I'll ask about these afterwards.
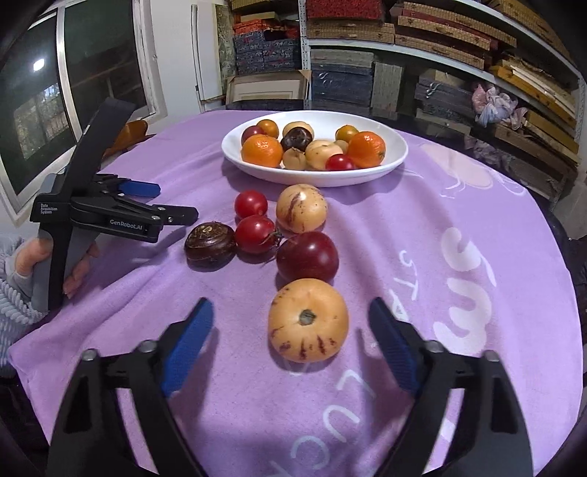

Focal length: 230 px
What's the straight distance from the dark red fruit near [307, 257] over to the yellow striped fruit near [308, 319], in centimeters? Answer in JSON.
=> {"result_cm": 4.1}
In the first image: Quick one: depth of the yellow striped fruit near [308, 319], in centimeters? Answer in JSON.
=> {"result_cm": 10.7}
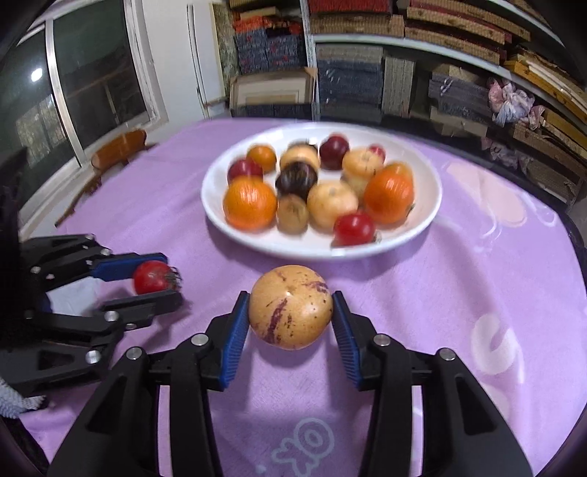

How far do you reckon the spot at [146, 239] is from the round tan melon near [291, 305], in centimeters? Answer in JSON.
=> {"result_cm": 21.3}
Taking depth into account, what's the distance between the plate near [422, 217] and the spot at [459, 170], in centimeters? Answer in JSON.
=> {"result_cm": 21.6}
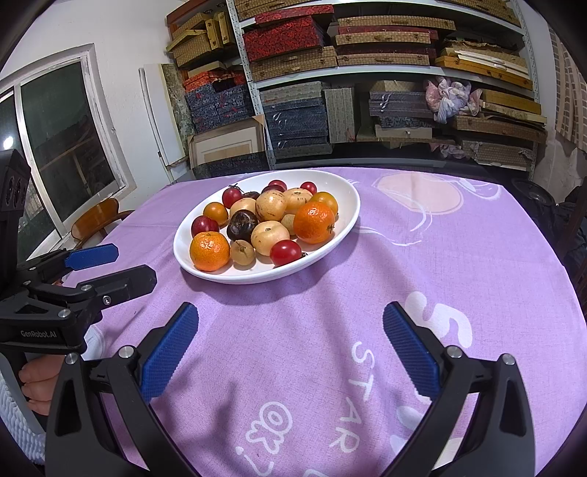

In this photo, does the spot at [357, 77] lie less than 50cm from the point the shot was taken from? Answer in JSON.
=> {"result": false}
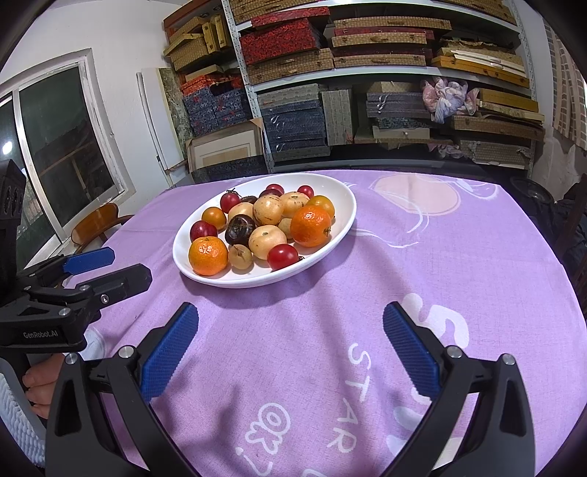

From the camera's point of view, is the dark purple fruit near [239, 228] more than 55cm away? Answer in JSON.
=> {"result": false}
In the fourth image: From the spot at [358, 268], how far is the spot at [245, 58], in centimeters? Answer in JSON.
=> {"result_cm": 139.1}
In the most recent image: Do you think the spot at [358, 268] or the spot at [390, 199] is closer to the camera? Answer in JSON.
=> {"result": "spot at [358, 268]"}
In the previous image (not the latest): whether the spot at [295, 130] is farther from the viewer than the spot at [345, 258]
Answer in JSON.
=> {"result": true}
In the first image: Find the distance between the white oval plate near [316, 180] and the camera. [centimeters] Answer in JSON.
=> {"result_cm": 21.0}
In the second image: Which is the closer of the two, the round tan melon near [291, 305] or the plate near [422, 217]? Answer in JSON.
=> {"result": "round tan melon"}
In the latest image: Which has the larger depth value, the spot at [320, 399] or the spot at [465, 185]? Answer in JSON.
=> {"result": "spot at [465, 185]"}
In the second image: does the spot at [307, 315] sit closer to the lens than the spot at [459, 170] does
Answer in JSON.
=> {"result": true}
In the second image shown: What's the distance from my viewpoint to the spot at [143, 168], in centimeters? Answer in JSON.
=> {"result_cm": 39.1}
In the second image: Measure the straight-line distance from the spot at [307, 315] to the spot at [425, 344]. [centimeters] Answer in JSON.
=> {"result_cm": 9.1}
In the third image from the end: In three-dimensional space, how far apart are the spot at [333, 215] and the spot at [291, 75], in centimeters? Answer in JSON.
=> {"result_cm": 134.9}
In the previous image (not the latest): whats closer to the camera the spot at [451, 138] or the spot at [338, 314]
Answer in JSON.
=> {"result": "spot at [338, 314]"}
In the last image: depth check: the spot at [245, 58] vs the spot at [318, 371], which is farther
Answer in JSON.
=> {"result": "spot at [245, 58]"}
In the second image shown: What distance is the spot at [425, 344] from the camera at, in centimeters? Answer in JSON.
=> {"result_cm": 11.8}
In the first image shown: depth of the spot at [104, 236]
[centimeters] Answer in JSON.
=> {"result_cm": 21.2}
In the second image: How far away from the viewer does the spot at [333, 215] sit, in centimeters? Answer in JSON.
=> {"result_cm": 17.7}
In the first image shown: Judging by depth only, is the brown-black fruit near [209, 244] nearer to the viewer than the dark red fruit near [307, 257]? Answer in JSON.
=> {"result": false}
